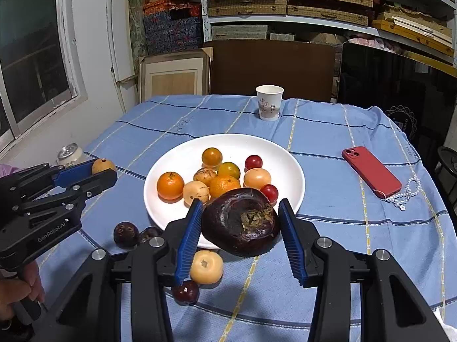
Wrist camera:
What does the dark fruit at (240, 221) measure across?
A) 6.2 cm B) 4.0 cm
B)
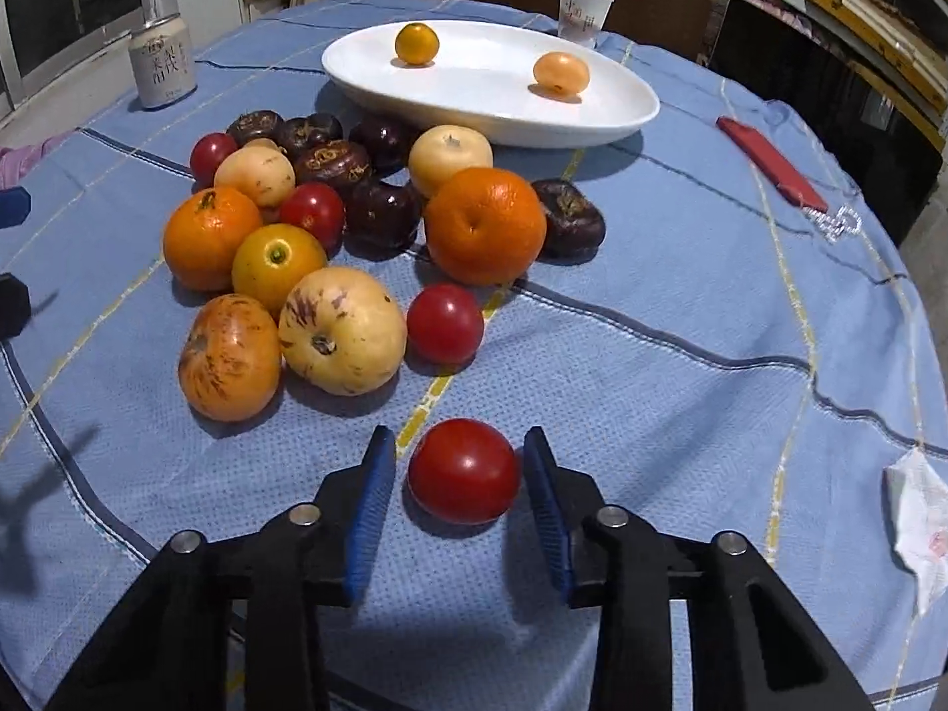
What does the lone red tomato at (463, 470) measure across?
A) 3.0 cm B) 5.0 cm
A)
